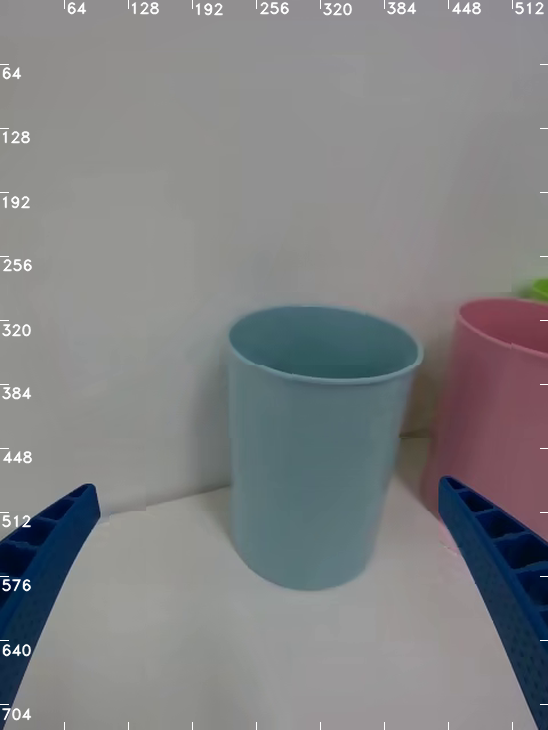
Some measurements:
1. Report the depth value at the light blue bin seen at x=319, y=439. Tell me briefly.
Depth: 33.5cm.
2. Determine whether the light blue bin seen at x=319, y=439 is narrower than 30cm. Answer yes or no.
Yes
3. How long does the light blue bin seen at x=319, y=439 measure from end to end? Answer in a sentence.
It comes to about 26.9cm.
